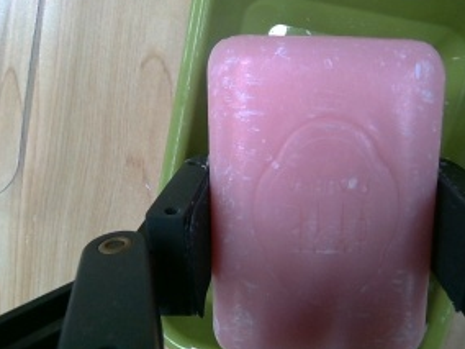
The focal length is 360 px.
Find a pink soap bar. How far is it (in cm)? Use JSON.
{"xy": [325, 104], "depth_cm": 6.2}
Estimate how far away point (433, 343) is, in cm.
9.5
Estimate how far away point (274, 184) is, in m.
0.064
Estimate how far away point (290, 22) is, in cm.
11.3
